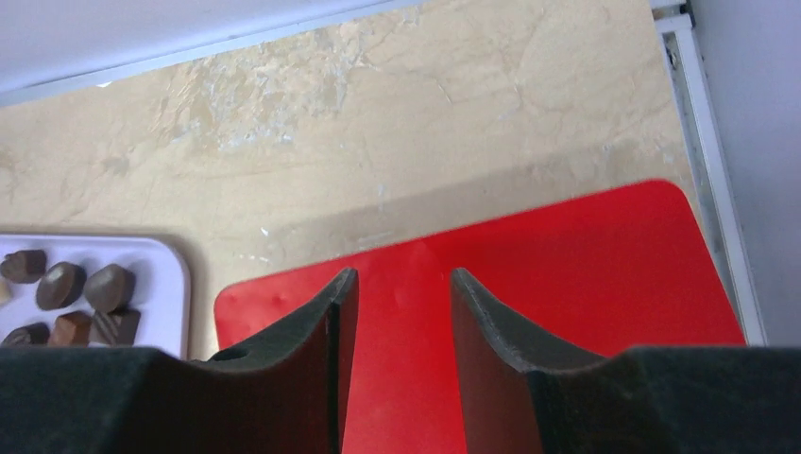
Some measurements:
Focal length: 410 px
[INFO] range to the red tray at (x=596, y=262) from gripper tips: 9.9 centimetres
